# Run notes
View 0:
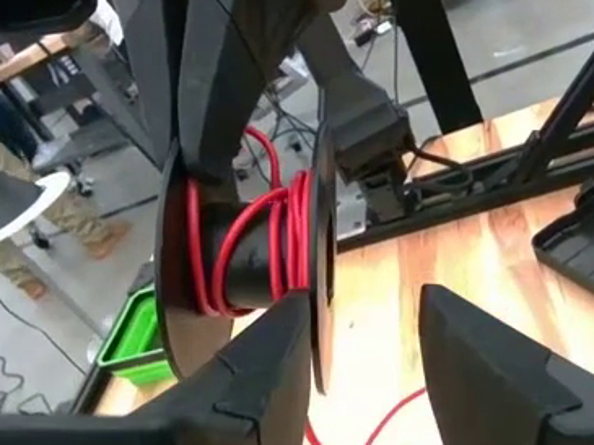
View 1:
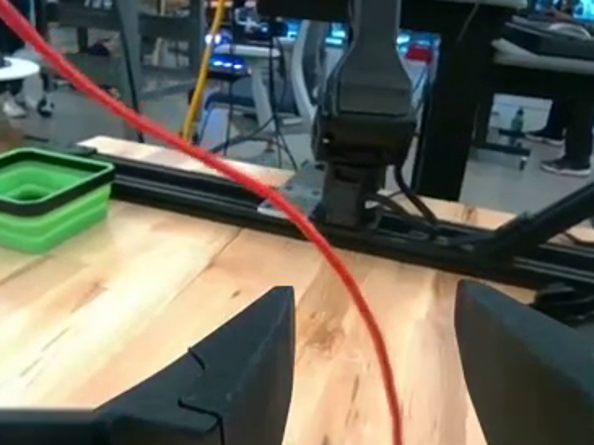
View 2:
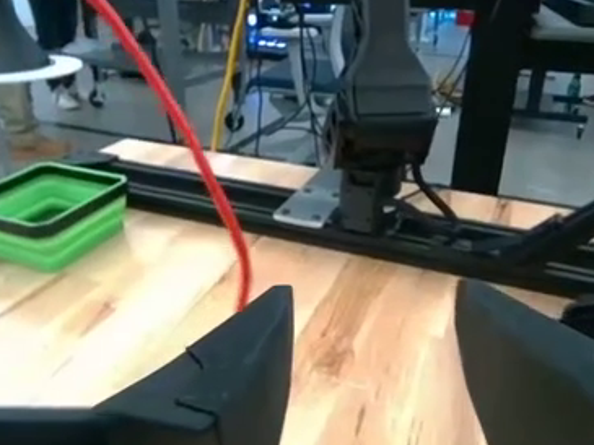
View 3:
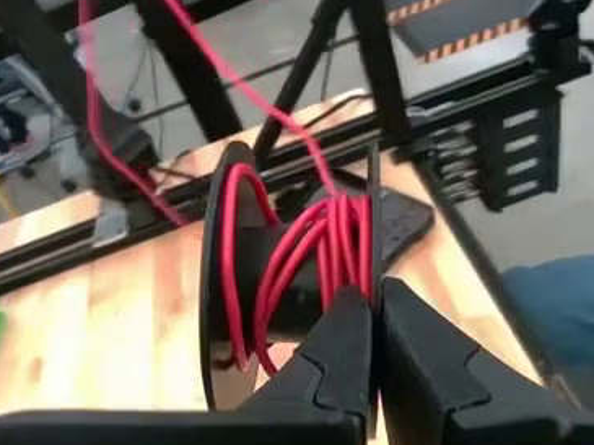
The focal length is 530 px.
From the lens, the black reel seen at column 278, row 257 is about 12 cm away.
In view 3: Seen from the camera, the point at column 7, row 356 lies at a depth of 67 cm.
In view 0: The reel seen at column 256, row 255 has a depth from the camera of 13 cm.
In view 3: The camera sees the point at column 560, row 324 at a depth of 56 cm.
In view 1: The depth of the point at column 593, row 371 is 7 cm.
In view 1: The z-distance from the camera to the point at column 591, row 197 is 42 cm.
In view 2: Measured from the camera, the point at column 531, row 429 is 7 cm away.
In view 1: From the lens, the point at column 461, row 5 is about 77 cm away.
